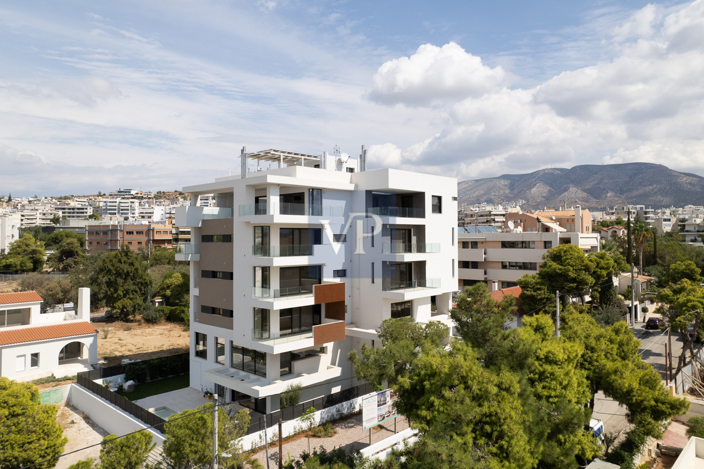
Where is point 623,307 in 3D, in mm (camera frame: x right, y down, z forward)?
(27963, 7481, 45094)

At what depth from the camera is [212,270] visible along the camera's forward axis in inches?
1061

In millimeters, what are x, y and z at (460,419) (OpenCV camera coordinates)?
(3424, 5833, 13797)

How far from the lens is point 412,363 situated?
1891cm

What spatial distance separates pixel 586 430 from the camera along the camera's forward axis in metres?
20.0

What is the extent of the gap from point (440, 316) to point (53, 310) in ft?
117

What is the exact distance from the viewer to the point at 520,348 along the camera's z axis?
17094mm

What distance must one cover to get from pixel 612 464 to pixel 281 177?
771 inches

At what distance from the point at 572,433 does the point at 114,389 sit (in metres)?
27.5

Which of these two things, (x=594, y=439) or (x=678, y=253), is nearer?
(x=594, y=439)

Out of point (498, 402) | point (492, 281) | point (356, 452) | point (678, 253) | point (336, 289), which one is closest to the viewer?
point (498, 402)

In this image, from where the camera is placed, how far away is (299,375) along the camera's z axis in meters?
24.3

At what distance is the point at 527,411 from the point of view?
15031mm

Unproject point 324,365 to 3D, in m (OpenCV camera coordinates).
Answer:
(-1.65, 7.76, 25.91)

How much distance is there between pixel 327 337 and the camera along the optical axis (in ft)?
79.8

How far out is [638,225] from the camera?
262 ft

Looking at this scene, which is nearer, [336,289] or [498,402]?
[498,402]

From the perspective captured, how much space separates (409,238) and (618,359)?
13.7 m

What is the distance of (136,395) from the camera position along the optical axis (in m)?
28.1

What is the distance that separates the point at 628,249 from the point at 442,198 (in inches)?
1673

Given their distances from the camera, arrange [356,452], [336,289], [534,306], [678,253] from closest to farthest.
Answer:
1. [356,452]
2. [336,289]
3. [534,306]
4. [678,253]

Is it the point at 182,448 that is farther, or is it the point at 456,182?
the point at 456,182

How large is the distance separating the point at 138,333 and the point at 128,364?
16483mm
